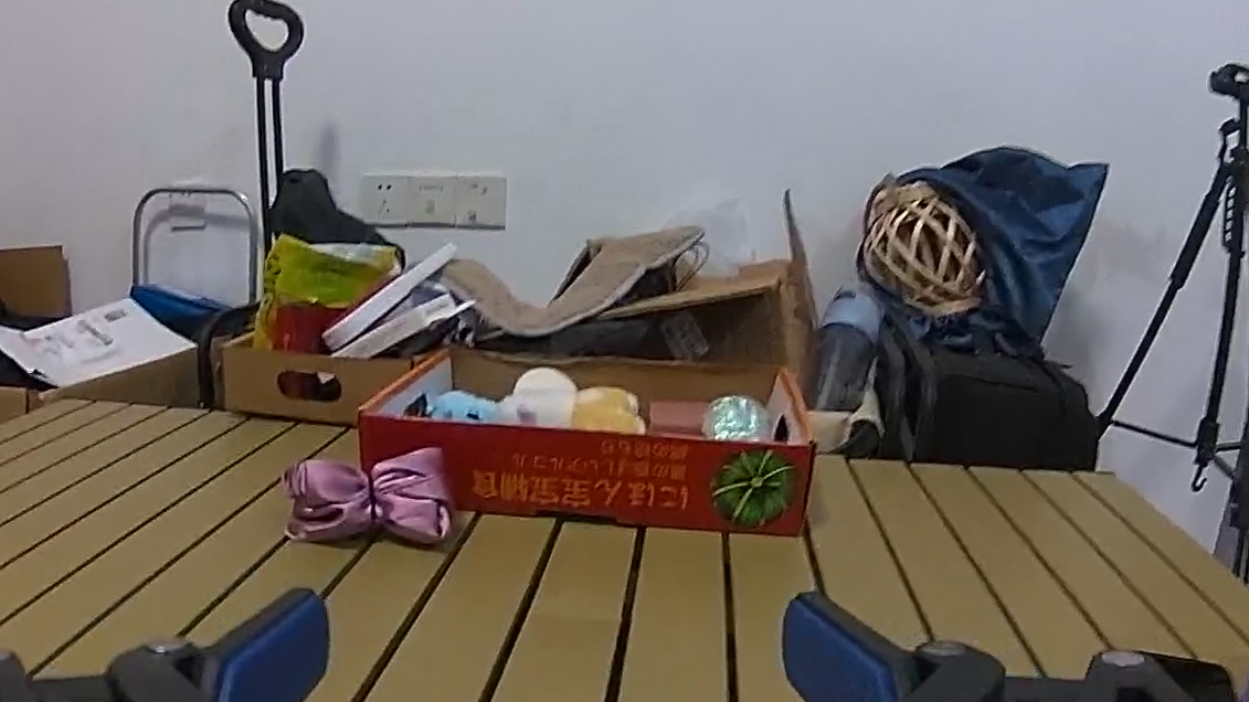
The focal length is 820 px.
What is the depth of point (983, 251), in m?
1.007
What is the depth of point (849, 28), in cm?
114.0
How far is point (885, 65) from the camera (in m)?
1.143
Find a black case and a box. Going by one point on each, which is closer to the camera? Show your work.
Black case: at (970, 396), depth: about 87.1 cm
Box: at (675, 481), depth: about 56.3 cm
Compare the depths: 56.3 < 87.1
Closer to the camera: box
